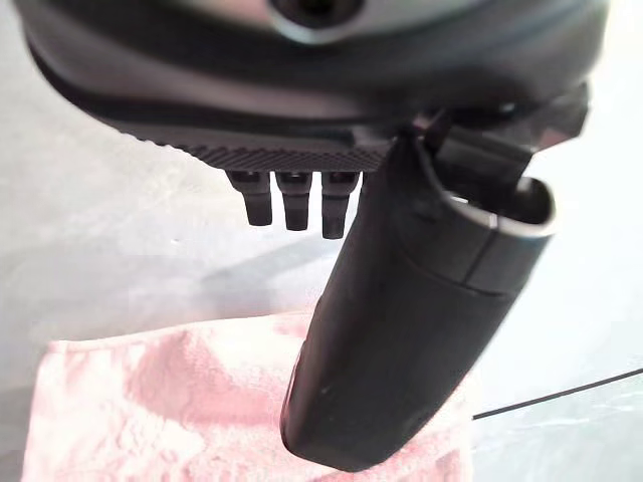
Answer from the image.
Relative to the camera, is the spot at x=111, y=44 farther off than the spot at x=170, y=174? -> Nope
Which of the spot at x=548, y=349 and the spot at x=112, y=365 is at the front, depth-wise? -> The spot at x=112, y=365
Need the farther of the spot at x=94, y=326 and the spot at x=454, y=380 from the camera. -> The spot at x=94, y=326
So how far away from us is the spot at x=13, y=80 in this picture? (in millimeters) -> 259 mm
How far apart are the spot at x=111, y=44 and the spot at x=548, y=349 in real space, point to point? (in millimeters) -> 471 mm
